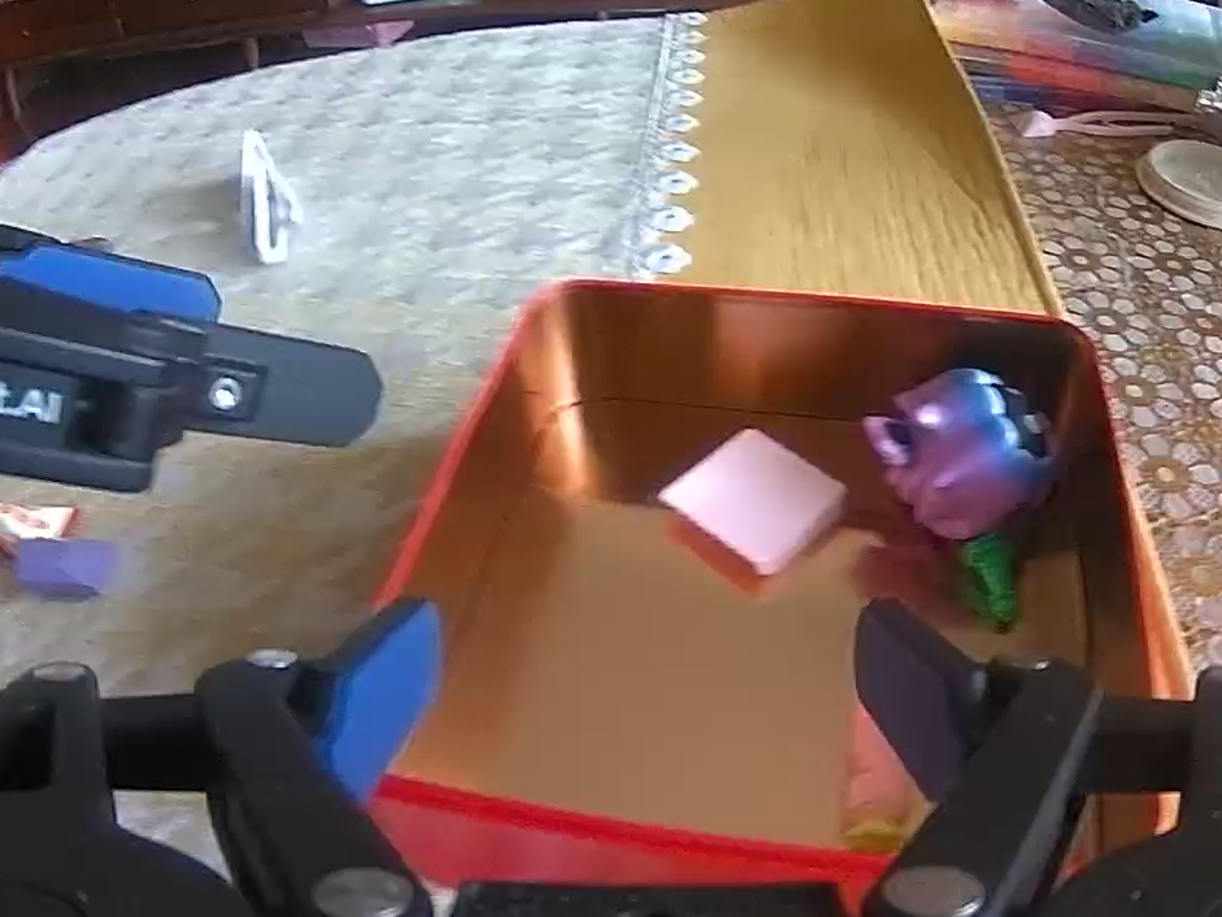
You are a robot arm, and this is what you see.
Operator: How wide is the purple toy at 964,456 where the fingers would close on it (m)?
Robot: 0.047 meters wide.
